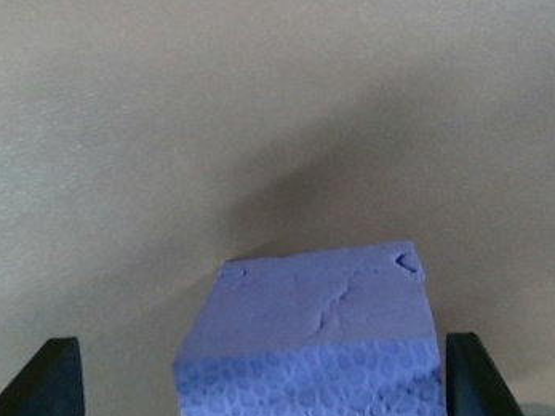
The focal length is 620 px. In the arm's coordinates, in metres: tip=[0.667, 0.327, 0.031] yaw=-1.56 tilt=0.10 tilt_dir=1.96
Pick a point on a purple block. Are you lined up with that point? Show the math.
Purple block: at (307, 367)
Going straight down, the gripper lands at: (265, 343)
Error right in the picture ≈ 0.013 m
Error up in the picture ≈ 0.010 m (as if seen from straight overhead; perspective puts the point's pixel below the landing spot)
Picture right, in the arm's axes = (cos(yaw), sin(yaw)) = (cos(-1.56), sin(-1.56)) = (0.011, -1.000)
Picture up, in the arm's axes = (-sin(yaw), cos(yaw)) = (1.000, 0.011)
Move = error right · picture right + error up · picture up = 0.013 · (0.011, -1.000) + 0.010 · (1.000, 0.011) = (0.010, -0.013) m
Target = tip + move = (0.667, 0.327) + (0.010, -0.013) = (0.677, 0.314) m
Distance to move = √(0.010² + (-0.013)²) = 0.016 m
Lined up (within 0.02 m)? 0.016 < 0.02, so yes
